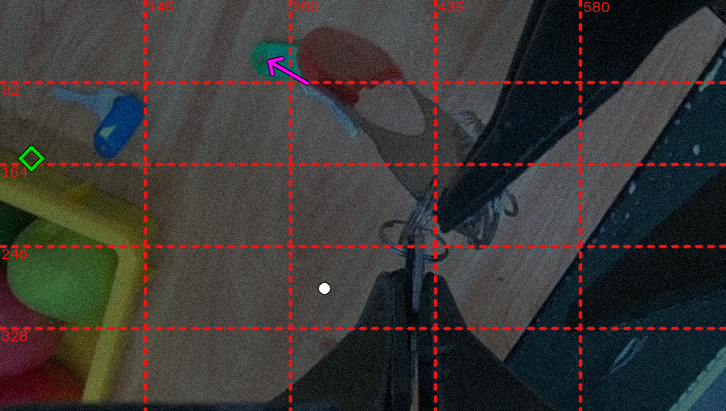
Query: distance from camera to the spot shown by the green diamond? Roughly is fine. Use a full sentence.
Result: The spot shown by the green diamond is at a depth of 455 millimetres.
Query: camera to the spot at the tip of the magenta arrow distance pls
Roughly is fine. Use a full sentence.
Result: In this image, the depth of the spot at the tip of the magenta arrow is roughly 392 millimetres.
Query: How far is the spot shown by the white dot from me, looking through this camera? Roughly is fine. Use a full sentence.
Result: The distance between the lens and the spot shown by the white dot is 449 millimetres.
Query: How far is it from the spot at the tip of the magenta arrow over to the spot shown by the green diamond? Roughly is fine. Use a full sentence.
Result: Going straight from the spot at the tip of the magenta arrow to the spot shown by the green diamond covers 192 millimetres.
